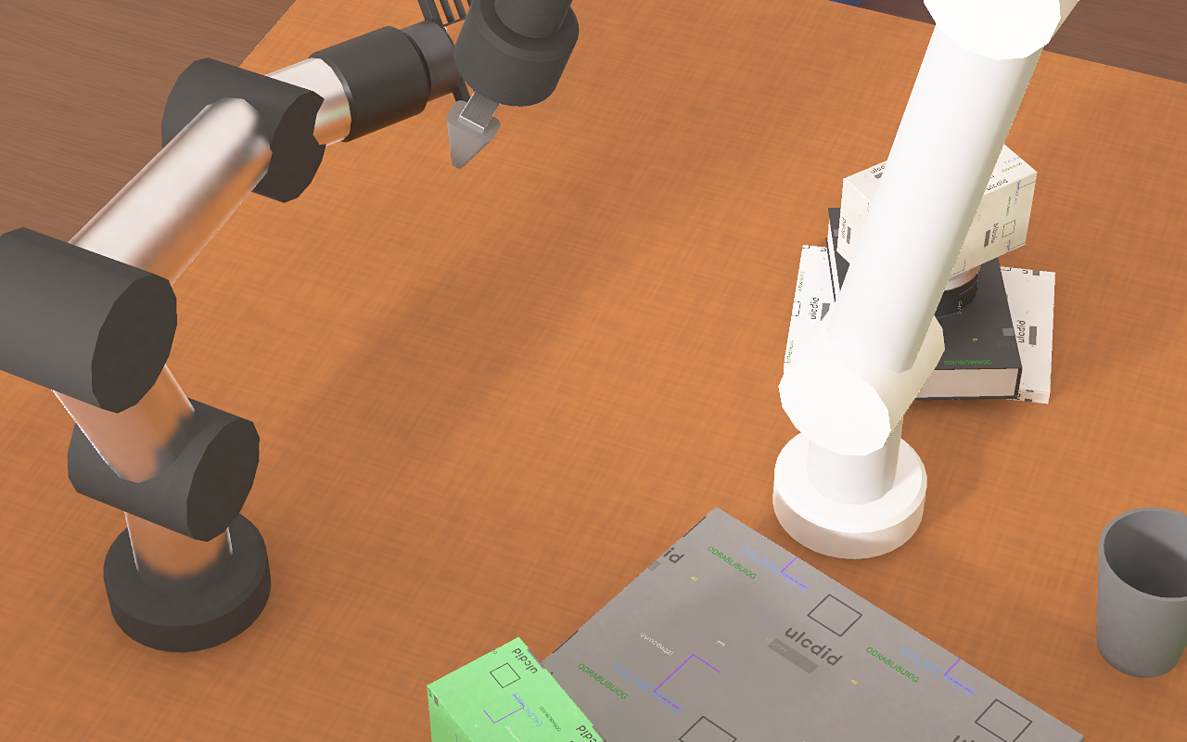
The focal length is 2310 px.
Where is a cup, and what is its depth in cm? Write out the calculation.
Position in the image: (1150, 568)
Endpoints: (1141, 508), (1141, 677)
Span in pixels = 677 - 508 = 169 px
Physical span ≈ 11.1 cm
Distance from the camera = focal length · physical span / span in pixels = 2310 · 11.1 / 169 = 151.7 cm
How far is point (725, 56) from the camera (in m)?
2.003
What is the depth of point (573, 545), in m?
1.601
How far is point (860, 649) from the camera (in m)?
1.463
